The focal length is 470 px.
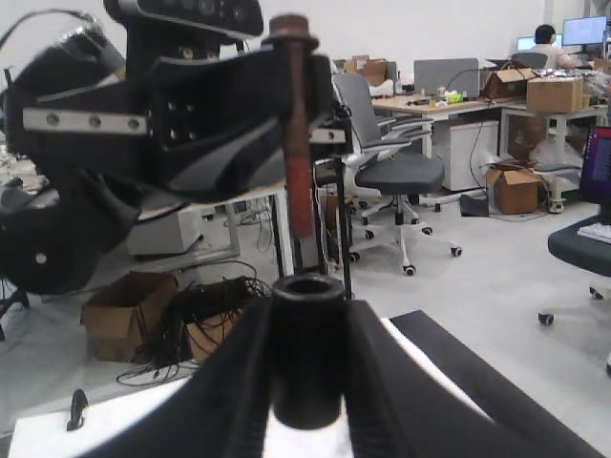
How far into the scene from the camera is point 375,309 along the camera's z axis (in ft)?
7.572

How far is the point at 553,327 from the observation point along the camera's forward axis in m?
2.026

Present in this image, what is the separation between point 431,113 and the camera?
3.432 metres

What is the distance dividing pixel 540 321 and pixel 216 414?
2.287 meters

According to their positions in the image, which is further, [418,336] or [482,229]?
[482,229]

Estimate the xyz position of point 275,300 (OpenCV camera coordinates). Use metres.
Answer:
(-0.007, 0.021, 0.108)

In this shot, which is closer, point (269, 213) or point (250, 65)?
point (250, 65)

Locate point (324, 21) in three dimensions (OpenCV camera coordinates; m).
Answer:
(0.174, -1.835, 4.605)

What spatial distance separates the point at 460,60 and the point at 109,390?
10.737ft

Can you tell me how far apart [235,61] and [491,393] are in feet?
2.118

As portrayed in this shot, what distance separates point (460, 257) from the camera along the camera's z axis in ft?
9.087

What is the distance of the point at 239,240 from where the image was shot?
3.266 metres

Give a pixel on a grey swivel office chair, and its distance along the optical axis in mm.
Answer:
[395, 172], 2723 mm

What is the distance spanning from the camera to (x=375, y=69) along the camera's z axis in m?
4.740

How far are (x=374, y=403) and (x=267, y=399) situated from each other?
37 millimetres

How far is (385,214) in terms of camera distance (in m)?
3.310

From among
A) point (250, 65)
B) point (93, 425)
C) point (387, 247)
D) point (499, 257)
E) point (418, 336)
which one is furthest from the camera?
point (387, 247)

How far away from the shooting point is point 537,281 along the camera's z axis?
7.952ft
